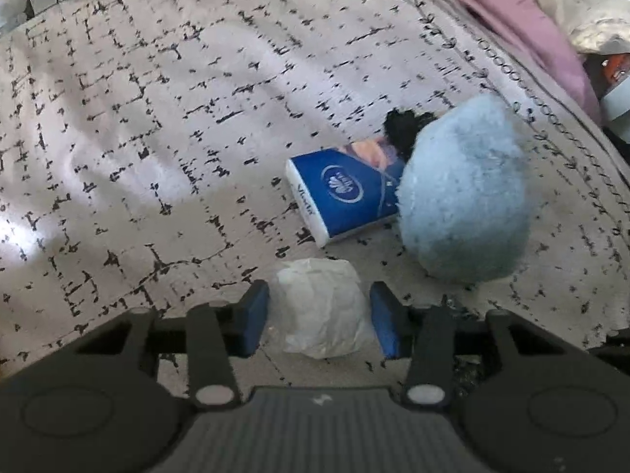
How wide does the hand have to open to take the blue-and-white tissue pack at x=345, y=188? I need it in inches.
1.9 in, roughly.
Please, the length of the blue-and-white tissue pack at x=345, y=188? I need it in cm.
My estimate is 7.0 cm.
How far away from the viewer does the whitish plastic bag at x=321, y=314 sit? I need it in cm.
Maybe 13.7 cm.
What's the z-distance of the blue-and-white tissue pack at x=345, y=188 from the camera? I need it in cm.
Its depth is about 19.7 cm.
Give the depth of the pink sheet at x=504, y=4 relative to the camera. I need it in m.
I'd estimate 0.364 m.
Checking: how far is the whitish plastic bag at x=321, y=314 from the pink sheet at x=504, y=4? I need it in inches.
17.4 in
